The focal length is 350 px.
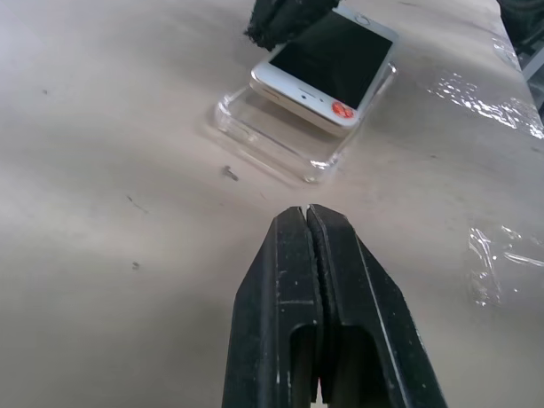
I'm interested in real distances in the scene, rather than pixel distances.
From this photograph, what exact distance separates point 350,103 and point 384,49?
6.3 cm

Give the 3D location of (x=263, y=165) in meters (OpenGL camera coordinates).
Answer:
(-0.004, 0.017, -0.151)

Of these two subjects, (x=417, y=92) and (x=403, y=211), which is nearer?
(x=403, y=211)

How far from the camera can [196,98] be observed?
0.545 feet

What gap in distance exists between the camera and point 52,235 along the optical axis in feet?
0.36

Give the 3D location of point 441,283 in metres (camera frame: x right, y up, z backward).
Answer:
(0.066, -0.031, -0.136)

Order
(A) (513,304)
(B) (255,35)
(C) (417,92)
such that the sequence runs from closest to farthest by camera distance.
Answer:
(A) (513,304)
(B) (255,35)
(C) (417,92)

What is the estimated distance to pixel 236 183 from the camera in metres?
0.14

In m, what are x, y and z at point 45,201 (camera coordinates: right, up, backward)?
(-0.074, 0.001, -0.115)

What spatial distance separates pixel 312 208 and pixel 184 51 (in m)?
0.14

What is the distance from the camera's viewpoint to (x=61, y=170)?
123 millimetres

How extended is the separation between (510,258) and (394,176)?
2.45 inches

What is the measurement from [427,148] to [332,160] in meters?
0.06

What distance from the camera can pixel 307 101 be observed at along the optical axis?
0.17m

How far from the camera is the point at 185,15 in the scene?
20.6 centimetres

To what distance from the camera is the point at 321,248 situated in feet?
0.23

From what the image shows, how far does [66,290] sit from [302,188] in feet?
0.30

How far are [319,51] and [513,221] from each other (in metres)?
0.13

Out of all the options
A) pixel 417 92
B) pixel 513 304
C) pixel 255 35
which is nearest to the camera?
pixel 513 304

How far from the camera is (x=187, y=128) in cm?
15.3

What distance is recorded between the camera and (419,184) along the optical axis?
170 millimetres

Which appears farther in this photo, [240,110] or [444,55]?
[444,55]
